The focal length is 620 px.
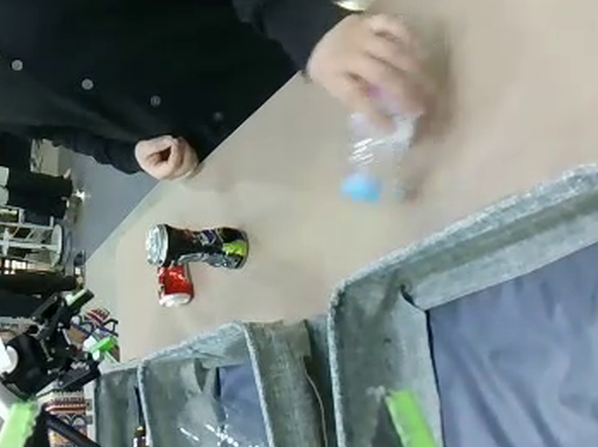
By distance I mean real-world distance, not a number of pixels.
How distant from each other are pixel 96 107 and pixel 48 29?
0.470 feet

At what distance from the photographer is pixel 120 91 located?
857 mm

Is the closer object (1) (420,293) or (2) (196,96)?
(1) (420,293)

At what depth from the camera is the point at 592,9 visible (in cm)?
42.9

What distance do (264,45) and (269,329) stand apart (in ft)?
1.598

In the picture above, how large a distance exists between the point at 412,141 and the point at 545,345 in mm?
239

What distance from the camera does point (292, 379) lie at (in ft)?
1.981

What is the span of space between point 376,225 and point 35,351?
20.39 inches

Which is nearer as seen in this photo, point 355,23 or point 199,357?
point 355,23

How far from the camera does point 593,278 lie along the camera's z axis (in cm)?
41.2

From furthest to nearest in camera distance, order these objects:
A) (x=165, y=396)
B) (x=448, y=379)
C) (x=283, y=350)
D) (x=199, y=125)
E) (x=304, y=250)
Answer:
(x=199, y=125), (x=165, y=396), (x=304, y=250), (x=283, y=350), (x=448, y=379)

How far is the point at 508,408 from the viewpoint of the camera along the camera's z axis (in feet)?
1.518

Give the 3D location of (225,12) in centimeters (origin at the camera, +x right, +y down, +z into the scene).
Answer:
(-10.1, -30.8, 86.5)

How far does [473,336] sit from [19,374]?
2.014 ft

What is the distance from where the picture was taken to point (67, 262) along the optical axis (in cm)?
448.7

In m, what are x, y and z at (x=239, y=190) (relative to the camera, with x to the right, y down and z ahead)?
(-0.083, -0.046, 0.865)

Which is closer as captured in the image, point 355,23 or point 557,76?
point 557,76

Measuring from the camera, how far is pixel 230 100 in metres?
0.937

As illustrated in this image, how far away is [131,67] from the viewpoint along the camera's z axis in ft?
2.762

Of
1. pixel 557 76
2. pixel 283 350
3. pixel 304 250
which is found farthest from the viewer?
pixel 304 250

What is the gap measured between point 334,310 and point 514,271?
0.157m

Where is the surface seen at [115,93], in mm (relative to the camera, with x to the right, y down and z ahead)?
(-262, -191, 857)

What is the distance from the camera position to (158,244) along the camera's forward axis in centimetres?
82.0
